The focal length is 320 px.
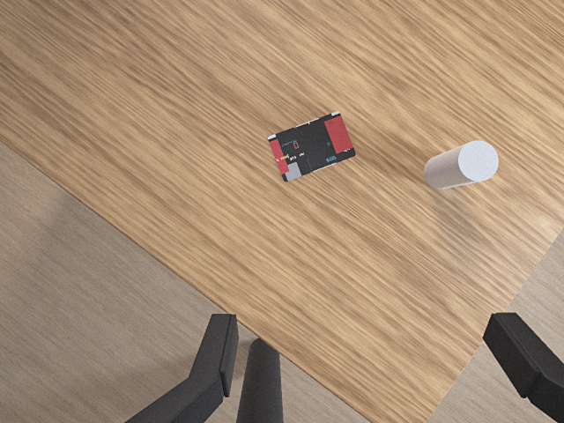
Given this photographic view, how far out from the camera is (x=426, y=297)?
352 millimetres

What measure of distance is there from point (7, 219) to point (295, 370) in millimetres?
948

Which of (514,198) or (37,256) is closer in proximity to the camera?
(514,198)

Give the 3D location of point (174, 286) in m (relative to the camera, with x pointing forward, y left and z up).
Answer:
(0.937, 0.314, -0.221)

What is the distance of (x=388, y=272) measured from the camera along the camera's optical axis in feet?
1.155

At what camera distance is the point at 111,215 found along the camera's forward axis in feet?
1.131

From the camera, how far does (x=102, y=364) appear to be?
3.025 feet

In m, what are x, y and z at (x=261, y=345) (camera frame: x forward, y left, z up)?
(0.870, 0.056, -0.366)

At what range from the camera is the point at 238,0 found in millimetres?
358

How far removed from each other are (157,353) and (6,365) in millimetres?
426

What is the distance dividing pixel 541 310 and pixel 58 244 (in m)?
1.452

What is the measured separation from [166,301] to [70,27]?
0.754m

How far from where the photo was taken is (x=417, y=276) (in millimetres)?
353

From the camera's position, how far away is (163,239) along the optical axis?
0.346m

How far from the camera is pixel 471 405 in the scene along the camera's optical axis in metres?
0.951

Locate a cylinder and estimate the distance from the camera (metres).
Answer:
[462,166], 0.291 metres

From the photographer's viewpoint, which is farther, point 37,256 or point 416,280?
point 37,256

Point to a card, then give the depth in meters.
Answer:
(311, 146), 0.354 meters

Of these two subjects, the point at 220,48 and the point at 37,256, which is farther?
the point at 37,256
